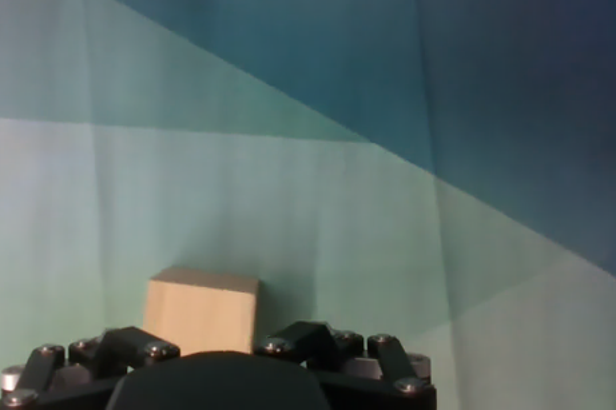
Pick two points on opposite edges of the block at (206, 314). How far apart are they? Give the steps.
Actual size ~ 5.9 cm
Endpoints: (145, 306), (254, 321)
Size in pixels = sqrt((254 - 145)**2 + (321 - 306)**2) = 110 px
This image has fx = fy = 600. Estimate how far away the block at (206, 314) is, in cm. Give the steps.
Depth = focal length * actual size / size in pixels = 600 * 5.9 / 110 = 32.2 cm
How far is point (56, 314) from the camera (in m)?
0.389
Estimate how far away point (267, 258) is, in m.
0.379
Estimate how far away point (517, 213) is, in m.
0.368
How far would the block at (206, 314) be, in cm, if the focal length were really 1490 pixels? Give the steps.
Depth = focal length * actual size / size in pixels = 1490 * 5.9 / 110 = 79.9 cm
